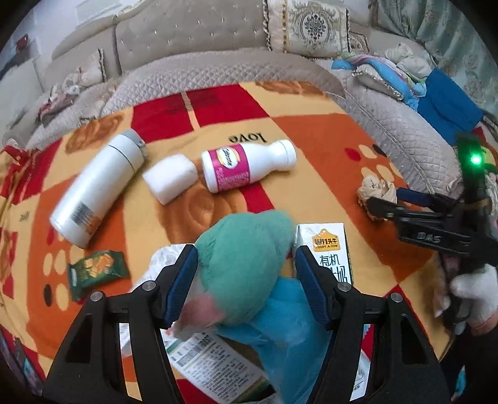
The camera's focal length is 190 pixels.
<question>Where would the green snack wrapper land, top or bottom, once the image is given a quarter-turn clockwise?
A. bottom
B. top</question>
<answer>B.</answer>
<question>If the green snack wrapper were slid straight up to the top edge of the photo, would it still be in the left half?
A. no
B. yes</question>
<answer>B.</answer>
